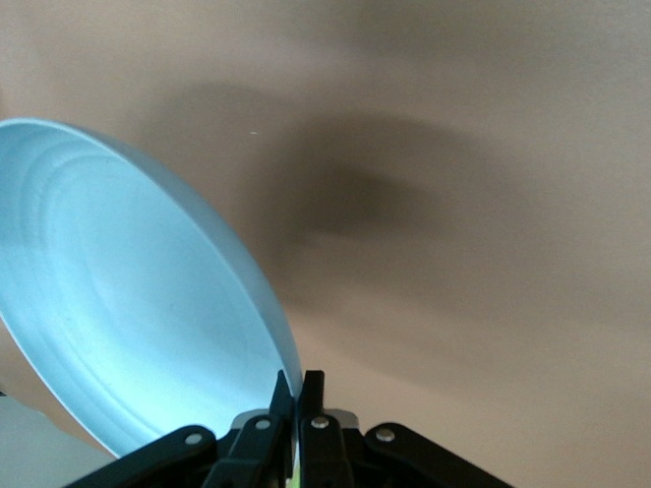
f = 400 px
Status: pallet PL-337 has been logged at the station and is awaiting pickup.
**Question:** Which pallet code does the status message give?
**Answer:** The status message gives pallet code PL-337.

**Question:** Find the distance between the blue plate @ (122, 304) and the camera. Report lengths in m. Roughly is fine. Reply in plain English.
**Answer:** 0.20m or so.

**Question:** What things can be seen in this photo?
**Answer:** A light blue dish, a black gripper with metal screws, and a plain beige surface are in view.

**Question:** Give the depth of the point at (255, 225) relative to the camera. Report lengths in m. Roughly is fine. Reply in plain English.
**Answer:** Somewhere near 0.30m.

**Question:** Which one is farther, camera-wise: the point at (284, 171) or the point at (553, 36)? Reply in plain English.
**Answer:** The point at (284, 171) is more distant.

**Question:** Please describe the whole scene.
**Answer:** A black gripper at the bottom of the view is at the edge of a round, light blue dish that is tilted on its side. Behind it is a plain beige surface with soft, dark shadows across it.

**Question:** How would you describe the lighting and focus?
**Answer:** Uneven lighting with soft shadows, slightly soft focus.

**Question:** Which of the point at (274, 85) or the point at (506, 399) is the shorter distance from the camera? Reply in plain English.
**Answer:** The nearer one is the point at (274, 85).

